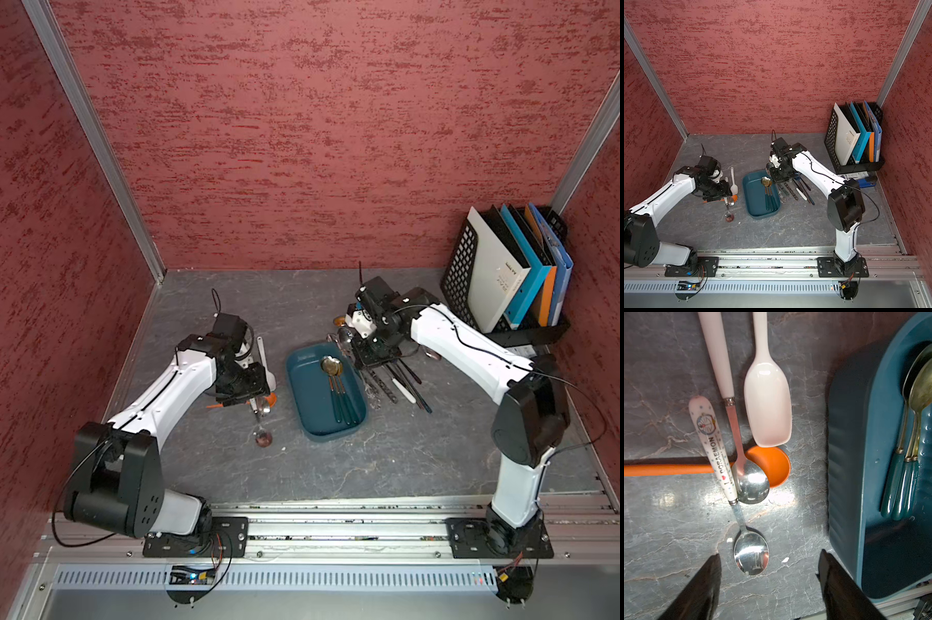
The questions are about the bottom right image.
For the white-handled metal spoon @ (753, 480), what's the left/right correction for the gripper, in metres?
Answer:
Left 0.016 metres
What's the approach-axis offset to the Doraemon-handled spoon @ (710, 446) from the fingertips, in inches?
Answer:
2.2 inches
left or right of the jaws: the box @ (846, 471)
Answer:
Right
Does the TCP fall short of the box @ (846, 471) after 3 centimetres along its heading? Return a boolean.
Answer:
True
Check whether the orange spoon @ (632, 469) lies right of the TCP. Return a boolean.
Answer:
False
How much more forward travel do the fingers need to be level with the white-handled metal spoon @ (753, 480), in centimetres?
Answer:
6.9 centimetres
